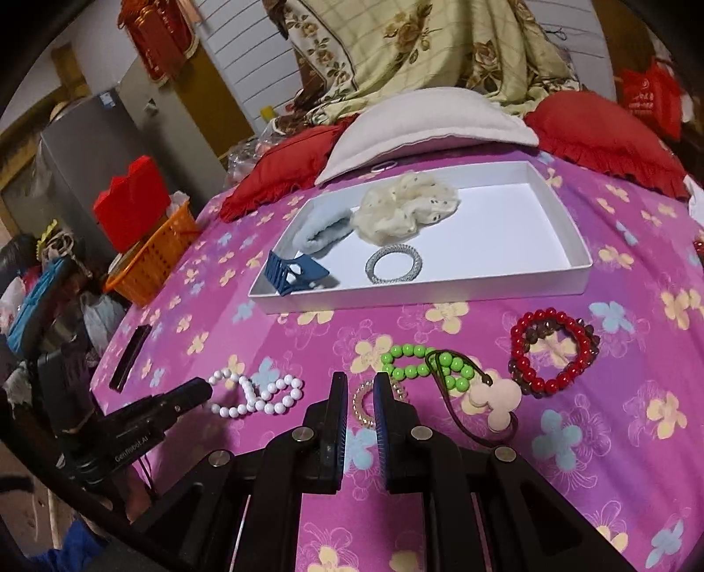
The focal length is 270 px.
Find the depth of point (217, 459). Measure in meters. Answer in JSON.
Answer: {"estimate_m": 0.061}
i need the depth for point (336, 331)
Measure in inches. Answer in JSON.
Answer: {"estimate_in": 9.7}
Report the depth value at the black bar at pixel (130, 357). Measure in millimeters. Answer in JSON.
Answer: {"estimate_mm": 393}
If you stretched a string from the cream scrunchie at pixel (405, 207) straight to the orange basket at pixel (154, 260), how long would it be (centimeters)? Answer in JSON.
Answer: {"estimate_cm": 58.8}
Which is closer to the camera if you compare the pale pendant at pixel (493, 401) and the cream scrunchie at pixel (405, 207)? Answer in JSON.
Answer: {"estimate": "pale pendant"}
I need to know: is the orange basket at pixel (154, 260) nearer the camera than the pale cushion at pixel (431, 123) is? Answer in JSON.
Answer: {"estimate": false}
